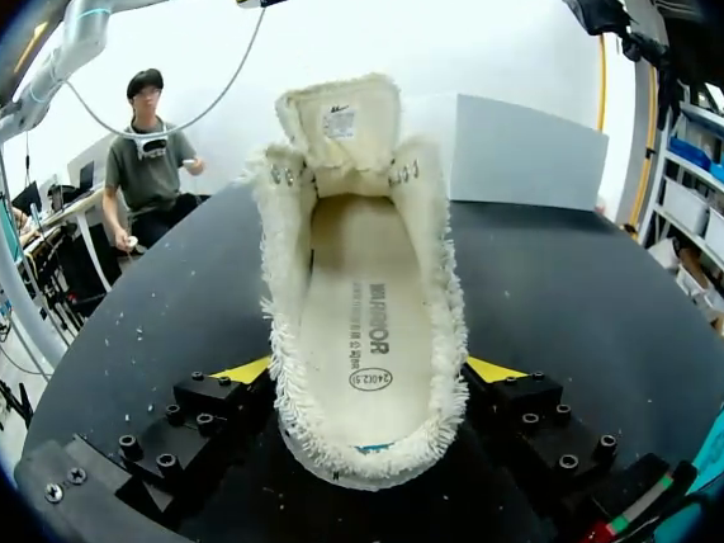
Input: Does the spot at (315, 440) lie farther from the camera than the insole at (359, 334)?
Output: nope
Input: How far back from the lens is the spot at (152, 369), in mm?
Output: 121 mm
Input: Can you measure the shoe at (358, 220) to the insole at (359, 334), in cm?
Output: 7.4 cm
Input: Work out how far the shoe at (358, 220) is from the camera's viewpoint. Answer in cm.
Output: 16.1 cm
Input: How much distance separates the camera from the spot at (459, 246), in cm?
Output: 23.1 cm
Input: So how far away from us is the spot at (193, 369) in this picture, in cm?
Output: 12.6 cm
